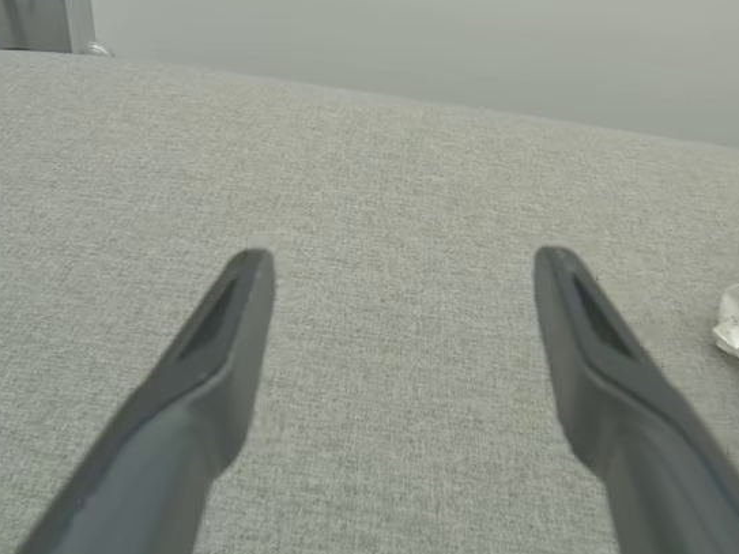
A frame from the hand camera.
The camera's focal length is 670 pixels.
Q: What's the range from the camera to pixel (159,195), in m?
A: 0.312 m.
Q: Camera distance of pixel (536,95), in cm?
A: 66.9 cm.
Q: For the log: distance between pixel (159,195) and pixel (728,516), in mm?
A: 288 mm.
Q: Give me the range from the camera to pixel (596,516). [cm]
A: 21.2 cm.
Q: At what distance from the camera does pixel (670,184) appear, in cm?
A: 37.9 cm.
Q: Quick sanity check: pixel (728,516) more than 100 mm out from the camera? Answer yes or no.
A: No.
